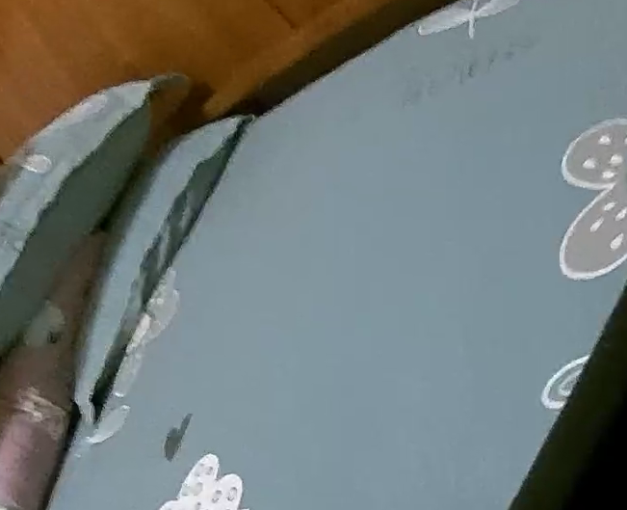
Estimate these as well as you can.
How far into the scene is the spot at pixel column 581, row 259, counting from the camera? about 0.349 m
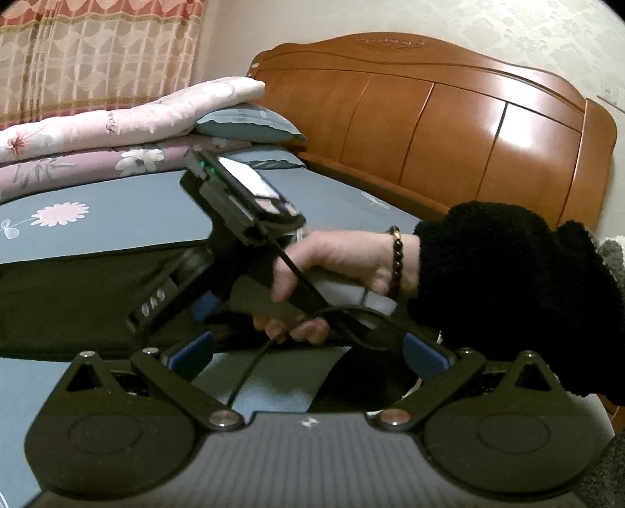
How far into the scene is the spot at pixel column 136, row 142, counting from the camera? about 0.726 m
